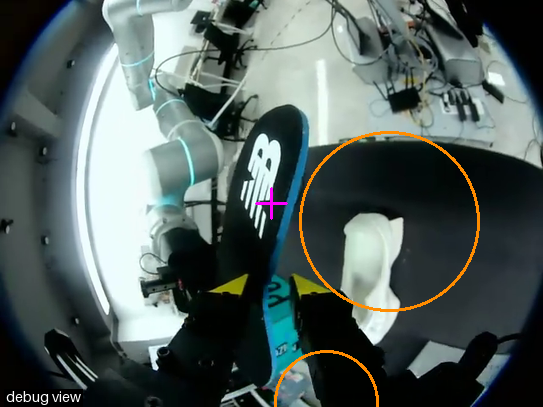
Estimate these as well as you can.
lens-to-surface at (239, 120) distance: 2.148 meters
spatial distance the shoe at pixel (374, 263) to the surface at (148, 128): 3.223 meters
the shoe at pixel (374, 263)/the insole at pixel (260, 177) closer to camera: The insole
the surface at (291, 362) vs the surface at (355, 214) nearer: The surface at (355, 214)
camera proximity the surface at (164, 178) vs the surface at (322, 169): The surface at (164, 178)
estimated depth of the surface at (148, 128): 2.169 meters
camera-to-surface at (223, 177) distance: 2.872 meters
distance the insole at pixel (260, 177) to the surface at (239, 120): 2.389 meters
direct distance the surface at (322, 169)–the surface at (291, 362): 0.602 meters
